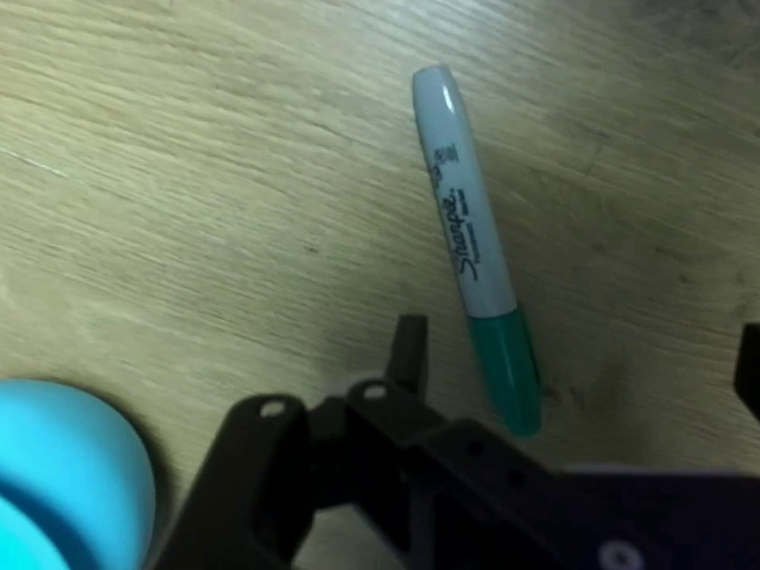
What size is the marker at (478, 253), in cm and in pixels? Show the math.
Physical size ≈ 14.1 cm
Edges: (428, 66), (527, 436)
Size in the image = √((527 − 428)² + (436 − 66)²) = 383 px
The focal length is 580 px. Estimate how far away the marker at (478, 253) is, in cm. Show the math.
Distance = focal length × physical size / size in the image = 580 × 14.1 / 383 = 21.4 cm
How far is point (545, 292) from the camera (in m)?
0.224
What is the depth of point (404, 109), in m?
0.206
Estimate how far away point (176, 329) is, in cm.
22.7
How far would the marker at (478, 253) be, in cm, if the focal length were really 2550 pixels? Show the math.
Distance = focal length × physical size / size in the image = 2550 × 14.1 / 383 = 93.9 cm
